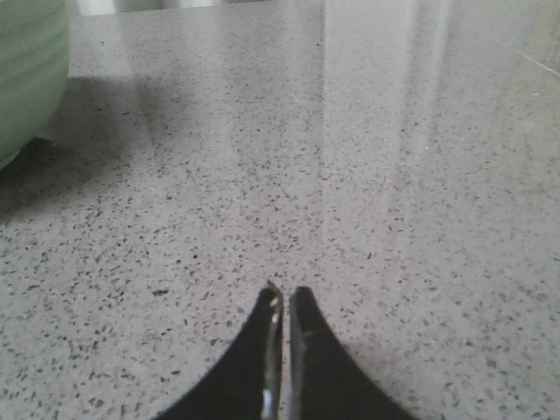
**Question:** What is the depth value of the spot at (541, 291)? A rough figure will do. Write numbers in words.
**Answer:** seven inches

**Question:** What is the depth value of the spot at (164, 306)? A rough figure will do. Write numbers in words.
**Answer:** seven inches

**Question:** What is the depth value of the spot at (520, 252)? A rough figure will do. Write numbers in words.
**Answer:** seven inches

